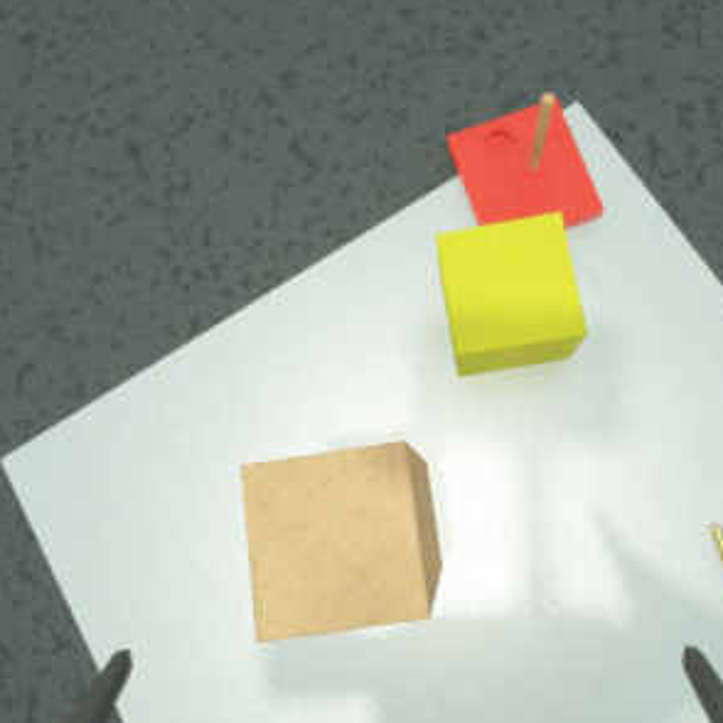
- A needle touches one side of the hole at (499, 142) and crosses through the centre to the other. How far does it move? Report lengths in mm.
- 14 millimeters
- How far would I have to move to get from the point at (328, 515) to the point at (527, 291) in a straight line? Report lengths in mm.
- 136 millimeters
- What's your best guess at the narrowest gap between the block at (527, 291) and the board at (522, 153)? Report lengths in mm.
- 4 millimeters
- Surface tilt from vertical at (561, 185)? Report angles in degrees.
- 90 degrees
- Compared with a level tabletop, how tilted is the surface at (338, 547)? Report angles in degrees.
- 0 degrees
